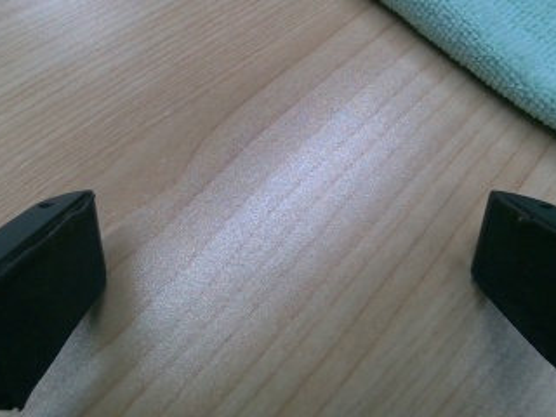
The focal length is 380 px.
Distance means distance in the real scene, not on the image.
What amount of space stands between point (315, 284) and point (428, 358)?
1.24 inches

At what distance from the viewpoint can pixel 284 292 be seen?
3.72 inches

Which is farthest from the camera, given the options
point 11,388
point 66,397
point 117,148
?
point 117,148

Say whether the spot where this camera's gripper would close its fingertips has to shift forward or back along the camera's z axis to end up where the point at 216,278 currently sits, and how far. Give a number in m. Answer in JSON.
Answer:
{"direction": "back", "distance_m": 0.018}

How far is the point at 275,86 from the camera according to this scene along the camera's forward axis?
11.9 cm

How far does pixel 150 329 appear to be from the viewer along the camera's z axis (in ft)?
0.293

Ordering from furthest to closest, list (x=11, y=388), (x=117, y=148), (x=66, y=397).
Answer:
(x=117, y=148)
(x=66, y=397)
(x=11, y=388)

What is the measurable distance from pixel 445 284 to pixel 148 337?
7.5 centimetres

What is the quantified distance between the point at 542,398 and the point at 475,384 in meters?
0.015

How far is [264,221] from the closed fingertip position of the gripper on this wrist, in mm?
15

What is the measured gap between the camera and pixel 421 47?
12.9 cm

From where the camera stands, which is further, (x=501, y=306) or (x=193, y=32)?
(x=193, y=32)

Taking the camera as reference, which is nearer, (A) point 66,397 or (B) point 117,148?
(A) point 66,397

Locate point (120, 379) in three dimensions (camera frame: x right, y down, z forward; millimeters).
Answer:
(-36, 39, 85)

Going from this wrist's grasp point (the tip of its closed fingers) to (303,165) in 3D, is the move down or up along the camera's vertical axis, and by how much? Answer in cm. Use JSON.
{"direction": "up", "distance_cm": 1.9}

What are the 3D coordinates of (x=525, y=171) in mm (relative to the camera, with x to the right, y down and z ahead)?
(72, -11, 112)

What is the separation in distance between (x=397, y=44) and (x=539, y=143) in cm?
5.4

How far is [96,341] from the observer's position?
0.287 ft

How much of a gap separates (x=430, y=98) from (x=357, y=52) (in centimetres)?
2.8

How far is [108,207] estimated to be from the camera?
101mm

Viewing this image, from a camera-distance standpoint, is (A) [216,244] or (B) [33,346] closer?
(B) [33,346]

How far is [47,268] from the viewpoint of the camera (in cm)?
6.3

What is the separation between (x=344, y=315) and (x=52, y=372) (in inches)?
2.76

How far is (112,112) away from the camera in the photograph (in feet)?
0.370

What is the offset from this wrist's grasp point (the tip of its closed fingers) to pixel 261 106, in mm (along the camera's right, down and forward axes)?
(-11, -38, 3)

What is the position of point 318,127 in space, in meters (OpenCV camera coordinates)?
(0.012, -0.024, 0.114)

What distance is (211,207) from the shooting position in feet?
0.336
